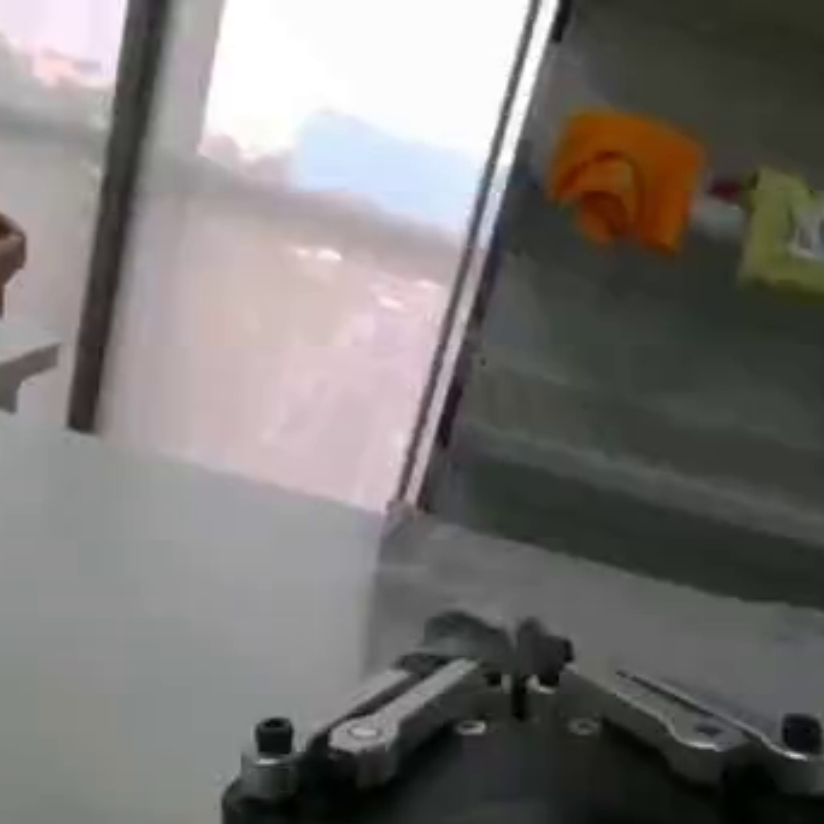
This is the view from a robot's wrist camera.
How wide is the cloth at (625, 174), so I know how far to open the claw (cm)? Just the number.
17.5
